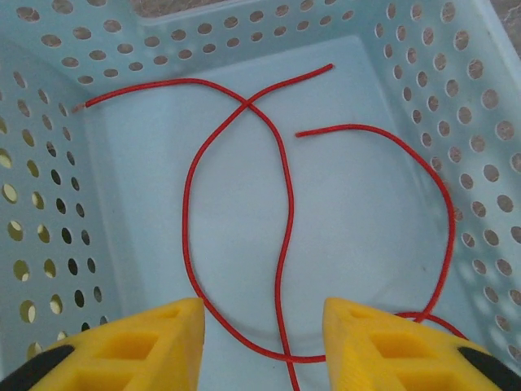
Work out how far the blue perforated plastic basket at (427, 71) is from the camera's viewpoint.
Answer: 16.5 centimetres
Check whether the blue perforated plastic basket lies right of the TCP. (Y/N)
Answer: Y
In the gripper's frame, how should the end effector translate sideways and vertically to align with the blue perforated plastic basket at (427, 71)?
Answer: 8.5 centimetres right / 5.7 centimetres up
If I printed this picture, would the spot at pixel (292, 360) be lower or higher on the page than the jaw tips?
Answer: lower
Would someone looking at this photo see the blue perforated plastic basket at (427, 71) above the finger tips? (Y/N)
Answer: Y
